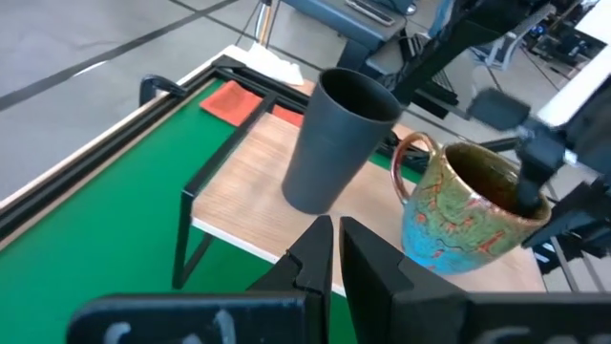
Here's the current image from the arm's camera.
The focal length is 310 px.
(1) What's the range from the camera to the point at x=256, y=230? A rough figure will do.
Solution: 11 in
(2) quick q: the brown mug at x=470, y=204 under 3.9 in from the cam? Write 1 for yes and 0 for no.
Solution: 0
(3) Is the point at x=100, y=33 nearer the camera than the point at x=179, y=148, or is it the reverse?
Solution: the point at x=179, y=148
(4) Find the depth of the point at x=200, y=100. A rough figure will do.
Solution: 24 in
(5) If I'm looking through this camera, how far away is the point at x=63, y=162? A rough figure will do.
Solution: 16 in
(6) How far does the camera sit from the point at x=351, y=228? A rough figure will do.
Solution: 4 in
(7) In this photo, does the point at x=314, y=276 lie less than 6 in from the point the shot was taken from? Write 1 for yes and 0 for no.
Solution: 1
